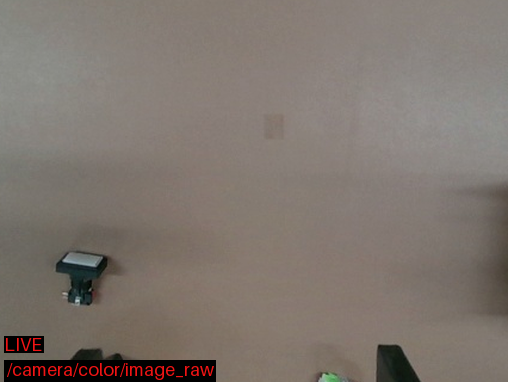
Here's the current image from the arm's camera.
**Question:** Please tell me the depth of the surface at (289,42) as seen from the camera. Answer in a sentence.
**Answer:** Its depth is about 0.54 m.

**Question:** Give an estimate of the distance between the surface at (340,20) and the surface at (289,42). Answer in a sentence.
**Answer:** They're about 0.07 m apart.

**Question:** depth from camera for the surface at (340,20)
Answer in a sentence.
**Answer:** I'd say 0.54 m.

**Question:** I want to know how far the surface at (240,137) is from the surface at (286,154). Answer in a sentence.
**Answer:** The distance is about 0.06 m.

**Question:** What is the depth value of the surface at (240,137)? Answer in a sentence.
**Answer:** That's 0.56 m.

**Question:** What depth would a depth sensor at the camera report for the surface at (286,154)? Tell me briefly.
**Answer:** Looks like 0.56 m.

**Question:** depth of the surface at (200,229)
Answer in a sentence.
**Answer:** The surface at (200,229) sits about 0.57 m away.

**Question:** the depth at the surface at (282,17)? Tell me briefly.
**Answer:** 0.54 m from the camera.

